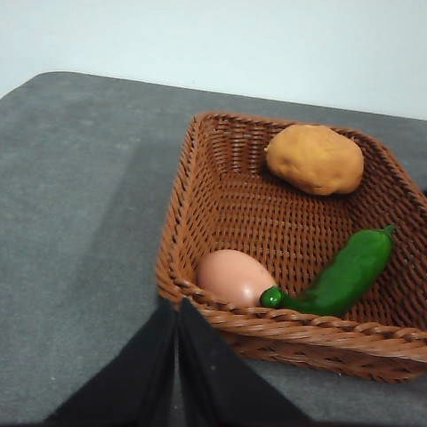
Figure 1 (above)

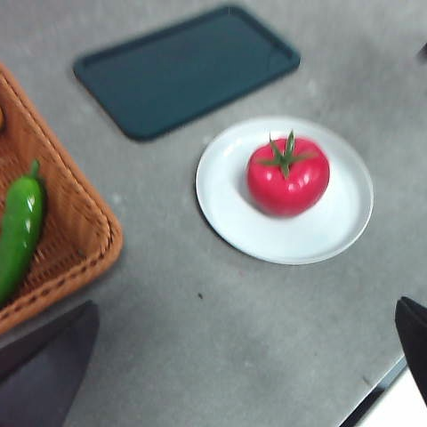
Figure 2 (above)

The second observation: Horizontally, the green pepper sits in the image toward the left.
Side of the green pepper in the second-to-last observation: right.
